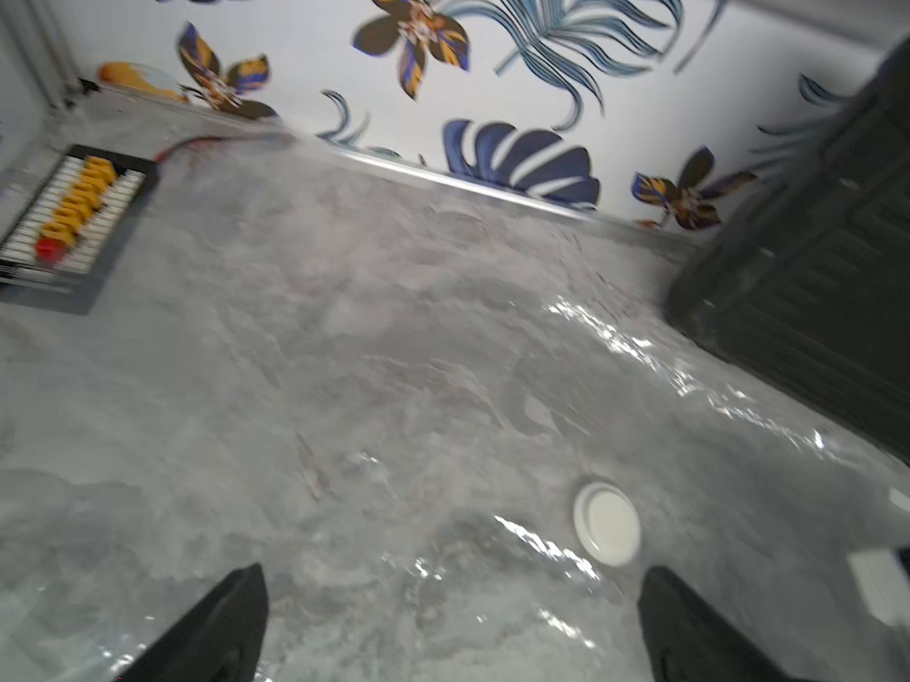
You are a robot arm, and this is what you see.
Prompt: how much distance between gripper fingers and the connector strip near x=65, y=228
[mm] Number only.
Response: 430

